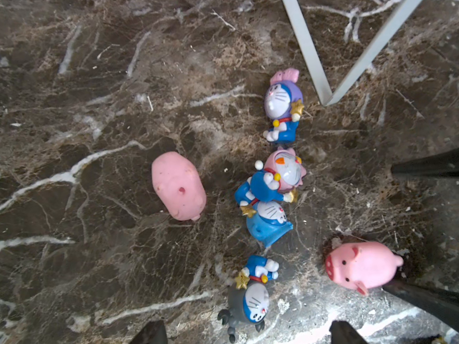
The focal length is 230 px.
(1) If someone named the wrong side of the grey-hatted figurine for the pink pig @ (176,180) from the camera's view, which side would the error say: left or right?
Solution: right
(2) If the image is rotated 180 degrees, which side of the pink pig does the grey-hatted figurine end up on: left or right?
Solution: left
